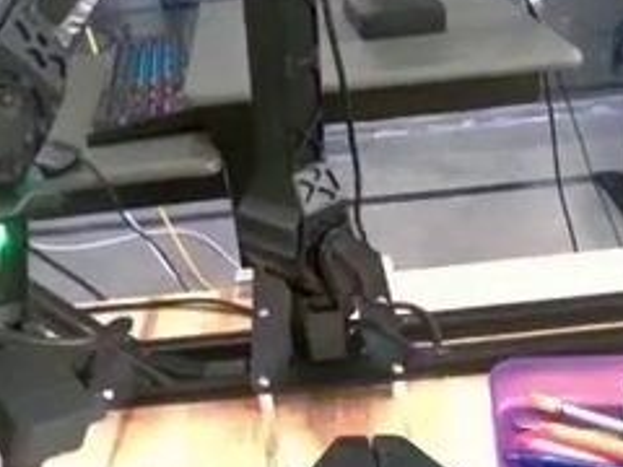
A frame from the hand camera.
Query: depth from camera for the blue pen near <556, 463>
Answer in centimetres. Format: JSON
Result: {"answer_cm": 55.6}
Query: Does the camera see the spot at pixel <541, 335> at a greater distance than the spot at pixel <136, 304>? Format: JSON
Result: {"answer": false}
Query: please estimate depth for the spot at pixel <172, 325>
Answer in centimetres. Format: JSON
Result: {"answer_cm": 78.4}
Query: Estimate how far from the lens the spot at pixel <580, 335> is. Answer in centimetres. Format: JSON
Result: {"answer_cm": 68.8}
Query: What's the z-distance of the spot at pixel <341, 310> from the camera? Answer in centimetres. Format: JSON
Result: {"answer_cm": 65.9}
